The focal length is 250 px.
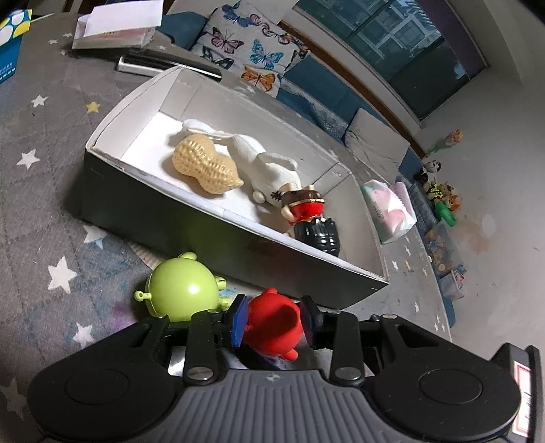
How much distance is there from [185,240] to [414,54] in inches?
123.20

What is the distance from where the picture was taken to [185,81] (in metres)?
0.24

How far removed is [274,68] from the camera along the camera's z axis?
1306mm

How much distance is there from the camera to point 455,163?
2023 millimetres

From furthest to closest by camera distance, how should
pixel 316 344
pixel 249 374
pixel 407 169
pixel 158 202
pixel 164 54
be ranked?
1. pixel 407 169
2. pixel 164 54
3. pixel 158 202
4. pixel 316 344
5. pixel 249 374

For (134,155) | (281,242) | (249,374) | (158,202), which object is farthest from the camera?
(134,155)

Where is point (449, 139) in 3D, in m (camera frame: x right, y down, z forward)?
(1.881, -1.076, 2.090)

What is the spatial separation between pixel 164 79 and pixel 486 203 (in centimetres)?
247.9

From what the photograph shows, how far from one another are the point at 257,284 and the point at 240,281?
0.048 ft

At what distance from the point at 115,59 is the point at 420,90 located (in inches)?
124.66

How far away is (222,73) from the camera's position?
449 mm

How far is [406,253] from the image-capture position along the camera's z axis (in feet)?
1.75

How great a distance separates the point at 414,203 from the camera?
212.0cm

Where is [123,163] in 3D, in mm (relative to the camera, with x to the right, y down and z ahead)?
(-86, -44, 121)

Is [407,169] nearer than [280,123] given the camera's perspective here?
No

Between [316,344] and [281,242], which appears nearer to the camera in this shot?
[316,344]

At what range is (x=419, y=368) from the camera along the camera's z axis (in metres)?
0.06

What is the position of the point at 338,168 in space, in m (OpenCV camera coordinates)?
(0.091, -0.102, 0.345)

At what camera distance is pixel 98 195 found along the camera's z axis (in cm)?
13.3

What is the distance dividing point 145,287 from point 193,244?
0.05 metres

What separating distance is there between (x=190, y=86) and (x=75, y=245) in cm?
21.3

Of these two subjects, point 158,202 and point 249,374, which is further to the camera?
point 158,202

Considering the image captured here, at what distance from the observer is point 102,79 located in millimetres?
230
